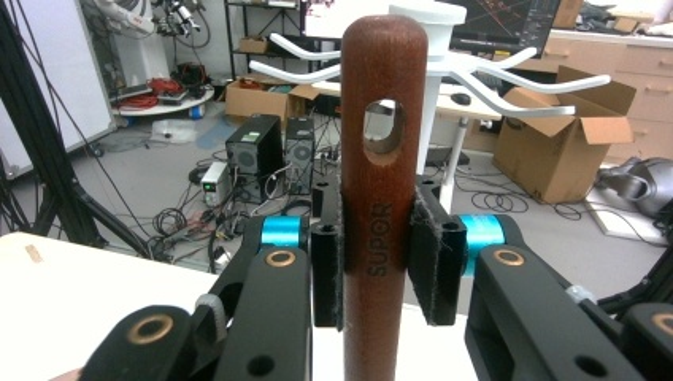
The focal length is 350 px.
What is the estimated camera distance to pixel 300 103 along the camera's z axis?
97.41 inches

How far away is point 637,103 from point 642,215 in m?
0.708

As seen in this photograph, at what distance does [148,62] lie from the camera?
8.434 feet

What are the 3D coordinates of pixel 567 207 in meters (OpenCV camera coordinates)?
(1.299, 0.101, 1.934)

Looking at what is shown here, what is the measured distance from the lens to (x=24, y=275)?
1.804 ft

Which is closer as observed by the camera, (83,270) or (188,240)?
(83,270)

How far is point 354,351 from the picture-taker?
119mm

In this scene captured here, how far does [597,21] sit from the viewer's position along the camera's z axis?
217.8 cm

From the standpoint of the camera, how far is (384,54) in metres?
0.075

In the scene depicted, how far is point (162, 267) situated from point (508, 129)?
2.125m

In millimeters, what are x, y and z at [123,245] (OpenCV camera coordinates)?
(-978, 256, 1565)

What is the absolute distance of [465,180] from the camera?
7.023 ft

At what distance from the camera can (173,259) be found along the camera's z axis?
4.860 feet

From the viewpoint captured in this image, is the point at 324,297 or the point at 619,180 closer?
the point at 324,297

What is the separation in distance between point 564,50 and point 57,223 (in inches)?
108.81

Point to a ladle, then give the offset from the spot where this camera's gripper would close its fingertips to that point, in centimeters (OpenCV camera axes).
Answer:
[378, 181], offset (0.1, -0.8, -2.7)

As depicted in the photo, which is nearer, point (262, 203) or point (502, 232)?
point (502, 232)

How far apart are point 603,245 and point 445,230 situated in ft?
6.747
